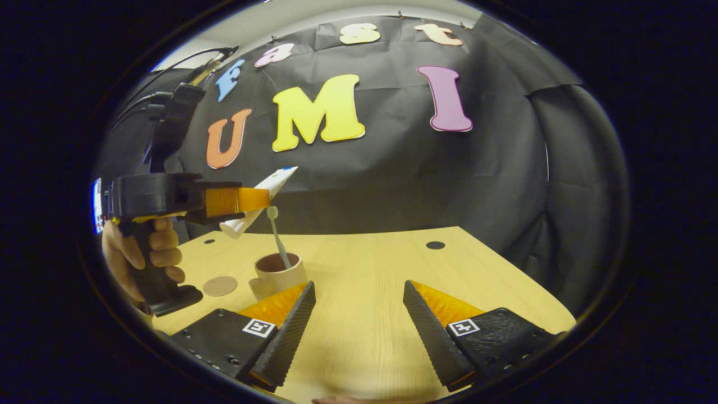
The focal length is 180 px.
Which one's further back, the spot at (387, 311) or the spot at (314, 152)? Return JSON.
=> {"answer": "spot at (314, 152)"}
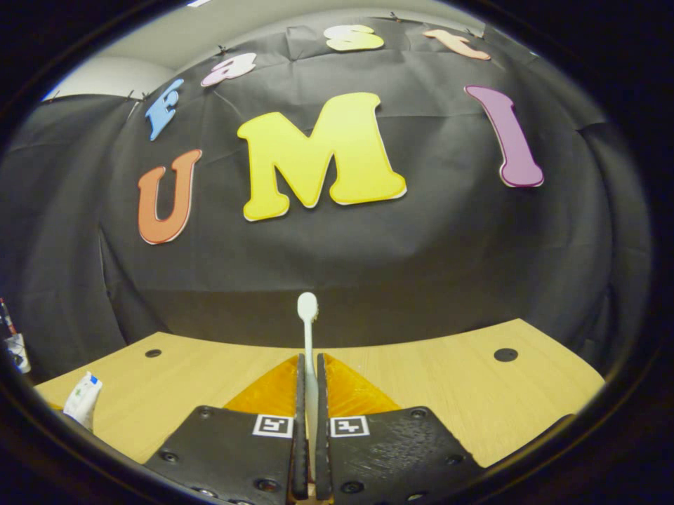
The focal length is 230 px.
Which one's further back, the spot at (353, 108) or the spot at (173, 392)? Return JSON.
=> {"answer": "spot at (353, 108)"}
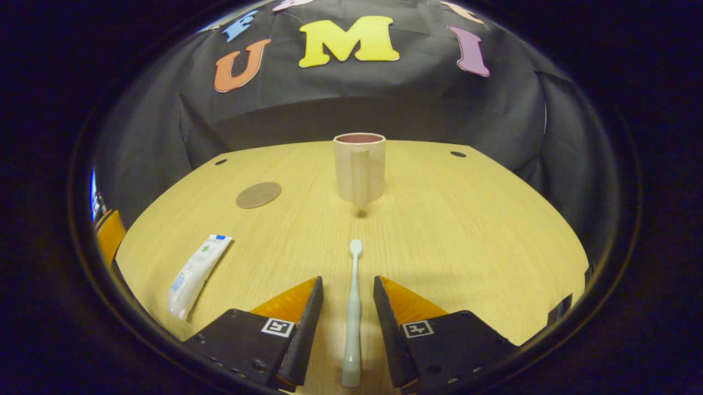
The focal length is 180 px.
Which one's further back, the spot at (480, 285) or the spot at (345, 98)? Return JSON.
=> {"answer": "spot at (345, 98)"}
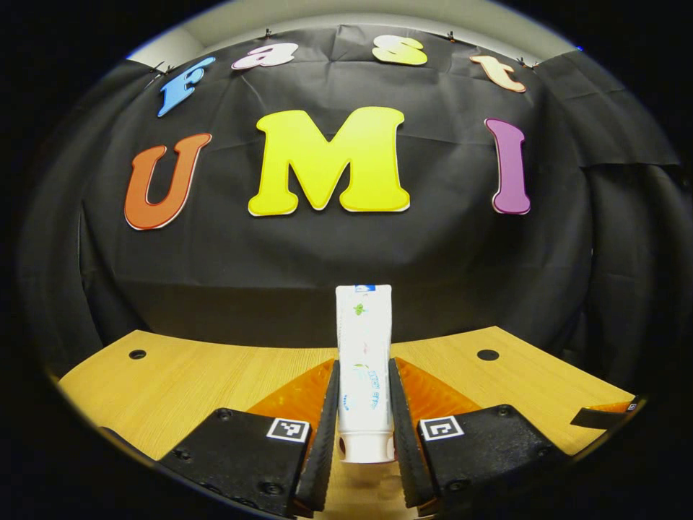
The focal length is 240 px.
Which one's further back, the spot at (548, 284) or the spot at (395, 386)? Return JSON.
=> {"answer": "spot at (548, 284)"}
